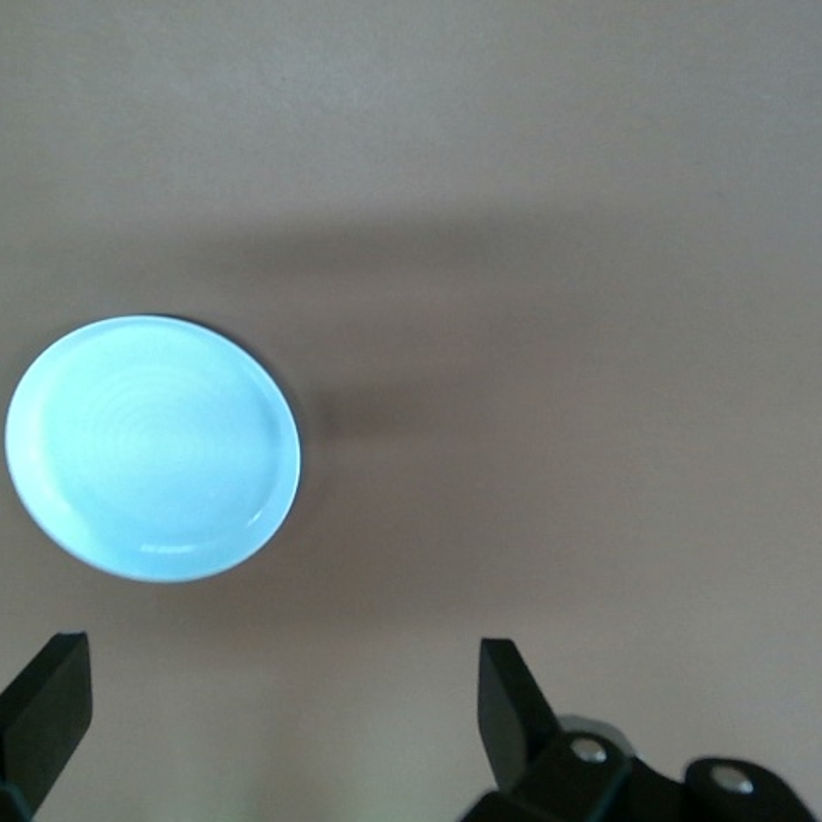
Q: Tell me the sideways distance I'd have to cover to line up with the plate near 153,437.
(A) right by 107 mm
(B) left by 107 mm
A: (B)
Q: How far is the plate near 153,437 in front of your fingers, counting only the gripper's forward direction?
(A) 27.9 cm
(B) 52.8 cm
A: (A)
